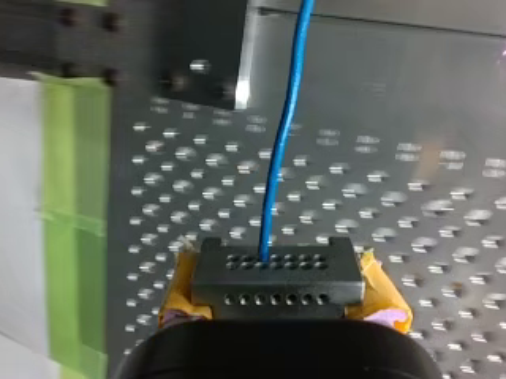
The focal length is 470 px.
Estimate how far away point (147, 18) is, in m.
0.26
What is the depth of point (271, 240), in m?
0.27
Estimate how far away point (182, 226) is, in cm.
29.0
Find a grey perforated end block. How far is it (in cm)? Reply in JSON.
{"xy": [299, 286], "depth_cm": 11.0}
